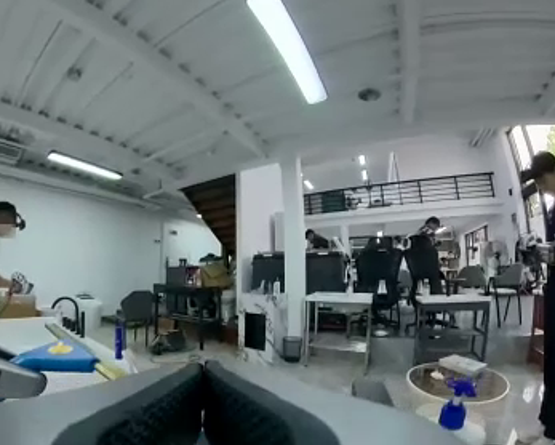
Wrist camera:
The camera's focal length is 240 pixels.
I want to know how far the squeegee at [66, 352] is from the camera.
It's roughly 0.17 meters from the lens.
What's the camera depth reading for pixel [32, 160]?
Roughly 2.95 meters.
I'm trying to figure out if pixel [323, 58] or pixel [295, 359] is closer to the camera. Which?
Pretty sure it's pixel [323, 58].
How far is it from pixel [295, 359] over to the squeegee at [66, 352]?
Approximately 3.26 meters.
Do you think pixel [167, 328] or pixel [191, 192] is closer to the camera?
It looks like pixel [167, 328] is nearer.
